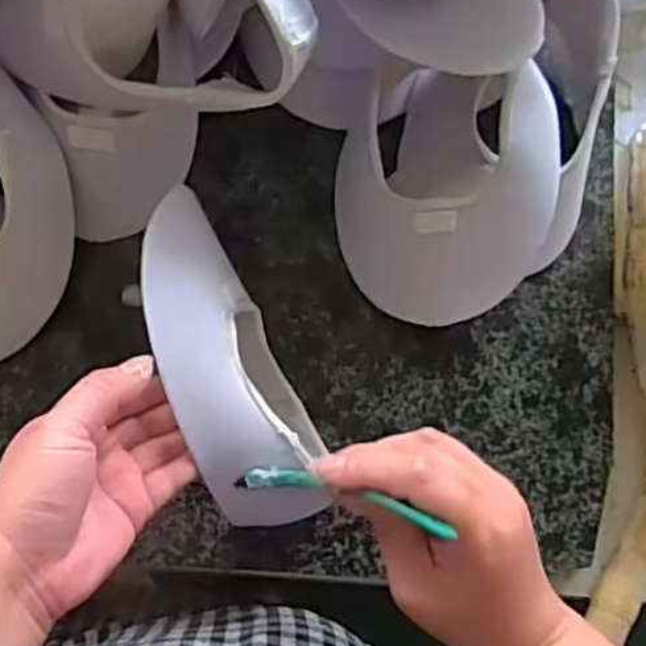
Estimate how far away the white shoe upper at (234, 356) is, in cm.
43.5
